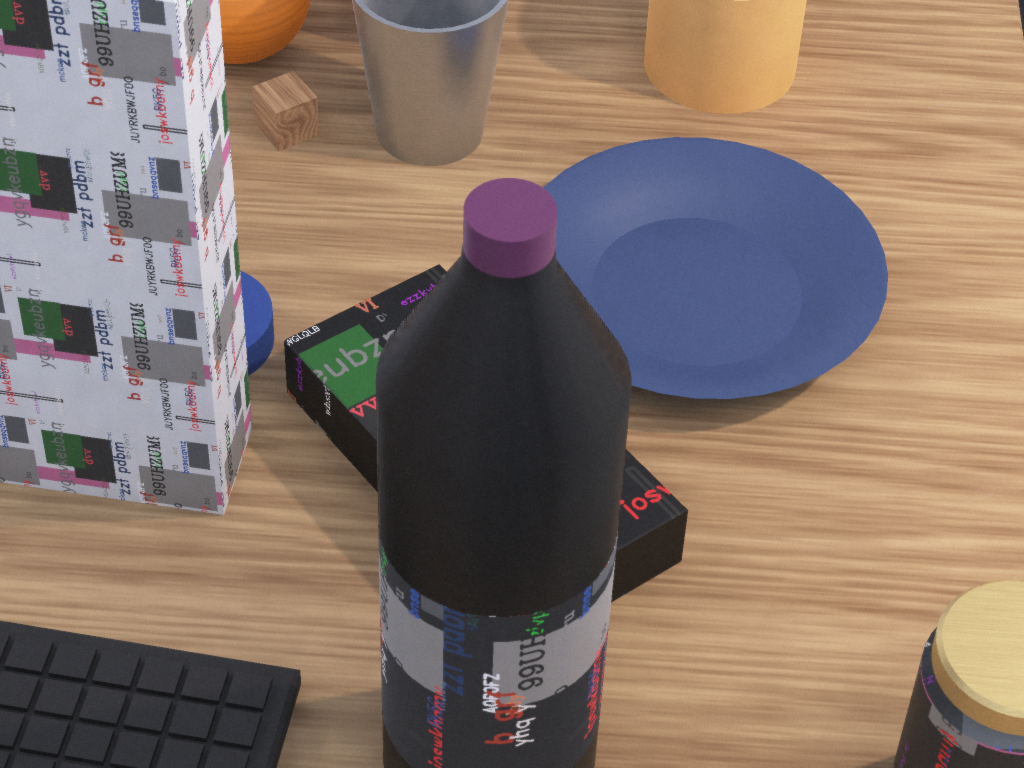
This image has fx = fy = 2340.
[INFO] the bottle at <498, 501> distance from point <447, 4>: 19.6 in.
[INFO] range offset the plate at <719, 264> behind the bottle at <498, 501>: 15.3 in.
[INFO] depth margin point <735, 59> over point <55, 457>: 7.2 in.
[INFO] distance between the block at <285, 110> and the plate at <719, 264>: 9.4 in.
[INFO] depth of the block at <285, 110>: 47.7 in.
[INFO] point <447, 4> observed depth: 48.1 in.
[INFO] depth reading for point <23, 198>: 36.7 in.
